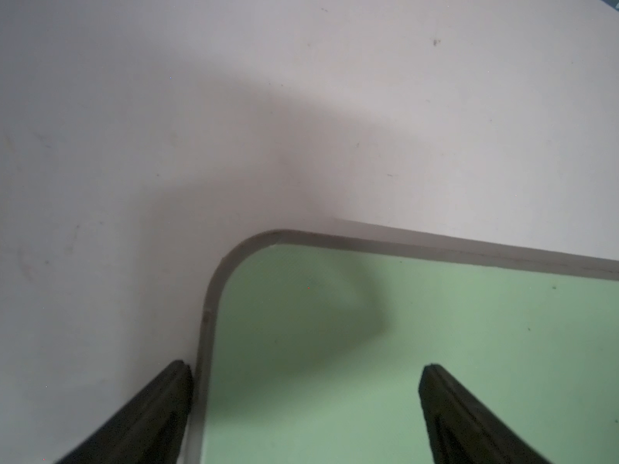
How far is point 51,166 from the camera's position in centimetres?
8.6

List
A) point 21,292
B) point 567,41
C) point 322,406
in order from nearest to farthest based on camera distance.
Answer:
point 21,292 → point 322,406 → point 567,41

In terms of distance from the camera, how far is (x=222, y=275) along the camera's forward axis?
99mm

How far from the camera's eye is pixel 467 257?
0.438ft

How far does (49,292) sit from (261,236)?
0.070 m

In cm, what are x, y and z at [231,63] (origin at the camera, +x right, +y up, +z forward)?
(-3.2, 6.4, 10.4)

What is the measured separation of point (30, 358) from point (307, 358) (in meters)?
0.092

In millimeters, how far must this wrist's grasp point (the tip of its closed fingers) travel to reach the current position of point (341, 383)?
22

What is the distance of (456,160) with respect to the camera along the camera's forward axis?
13.5cm

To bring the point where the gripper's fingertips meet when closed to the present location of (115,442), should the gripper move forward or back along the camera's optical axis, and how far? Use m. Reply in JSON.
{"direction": "back", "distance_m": 0.035}

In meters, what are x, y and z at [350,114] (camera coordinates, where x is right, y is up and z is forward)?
(0.019, 0.051, 0.119)

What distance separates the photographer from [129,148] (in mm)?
93

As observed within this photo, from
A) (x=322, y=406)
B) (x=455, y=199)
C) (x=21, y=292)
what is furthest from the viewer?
(x=455, y=199)

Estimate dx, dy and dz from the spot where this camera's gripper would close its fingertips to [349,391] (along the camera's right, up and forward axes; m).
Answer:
(0.017, -0.014, 0.015)

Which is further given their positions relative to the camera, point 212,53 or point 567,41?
point 567,41

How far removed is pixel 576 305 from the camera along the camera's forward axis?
6.08 inches

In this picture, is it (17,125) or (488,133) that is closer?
(17,125)

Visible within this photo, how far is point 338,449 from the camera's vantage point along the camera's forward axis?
10.8 cm

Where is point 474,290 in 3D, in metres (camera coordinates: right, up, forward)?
(0.085, -0.028, 0.134)

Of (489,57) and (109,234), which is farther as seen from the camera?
(489,57)

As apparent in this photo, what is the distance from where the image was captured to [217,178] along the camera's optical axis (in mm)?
101

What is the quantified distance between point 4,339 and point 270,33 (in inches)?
5.46

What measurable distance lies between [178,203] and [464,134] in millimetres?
143

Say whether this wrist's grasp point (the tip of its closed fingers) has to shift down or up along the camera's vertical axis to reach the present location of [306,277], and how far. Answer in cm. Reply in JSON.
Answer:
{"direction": "up", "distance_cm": 3.2}

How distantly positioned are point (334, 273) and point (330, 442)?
0.064 meters

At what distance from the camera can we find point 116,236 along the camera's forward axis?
9.1 cm

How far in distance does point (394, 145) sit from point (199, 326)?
0.369 ft
